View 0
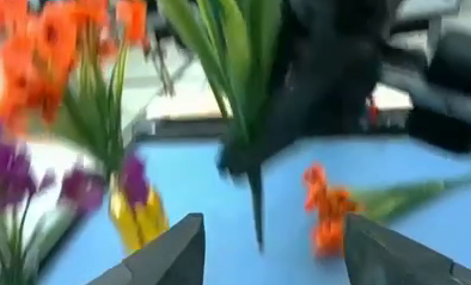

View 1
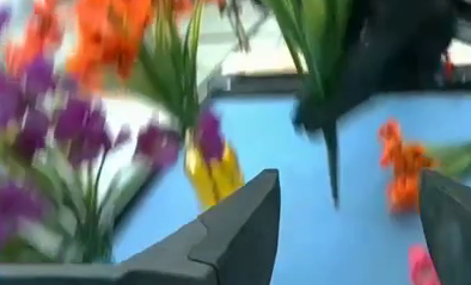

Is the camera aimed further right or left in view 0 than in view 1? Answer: right
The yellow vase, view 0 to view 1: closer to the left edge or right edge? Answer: right edge
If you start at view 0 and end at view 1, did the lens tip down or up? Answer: down
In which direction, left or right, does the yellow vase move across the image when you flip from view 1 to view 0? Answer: left
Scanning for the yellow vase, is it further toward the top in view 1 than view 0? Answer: yes
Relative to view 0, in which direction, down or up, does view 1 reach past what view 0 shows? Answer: down
